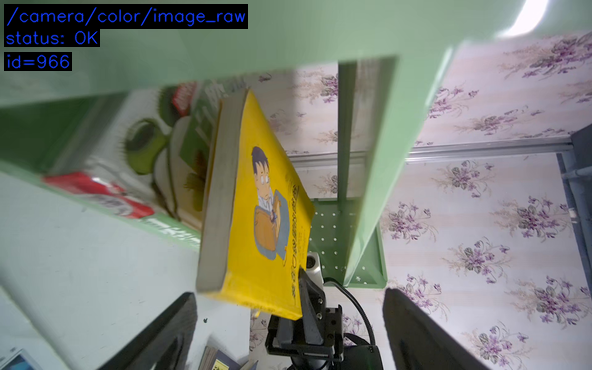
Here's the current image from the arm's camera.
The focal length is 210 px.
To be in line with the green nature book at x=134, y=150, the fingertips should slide 7.8cm left.
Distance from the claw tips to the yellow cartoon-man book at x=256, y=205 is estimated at 6.7cm.
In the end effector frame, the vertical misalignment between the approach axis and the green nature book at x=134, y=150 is 5.4cm up.
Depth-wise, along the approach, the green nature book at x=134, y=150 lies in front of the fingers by 4.1cm.
